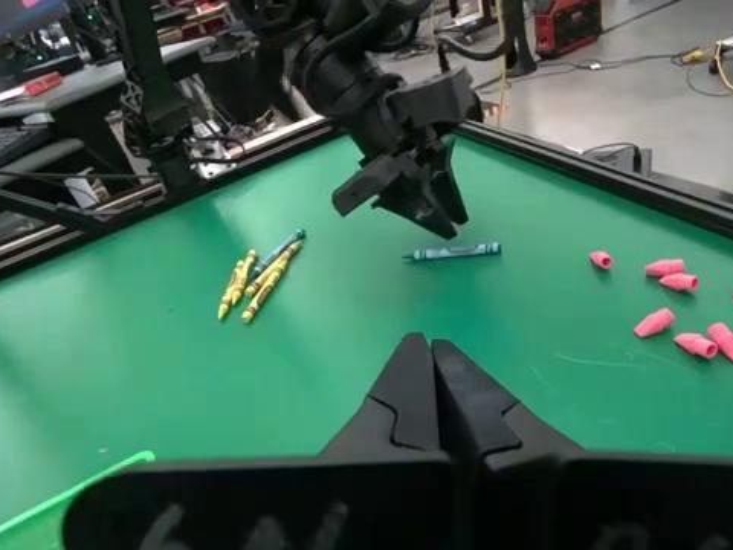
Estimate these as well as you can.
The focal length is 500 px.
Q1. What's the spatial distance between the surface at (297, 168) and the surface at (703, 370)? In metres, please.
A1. 0.612 metres

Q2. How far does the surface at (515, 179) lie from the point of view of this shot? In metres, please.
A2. 0.562 metres

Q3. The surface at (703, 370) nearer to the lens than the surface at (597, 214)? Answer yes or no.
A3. yes

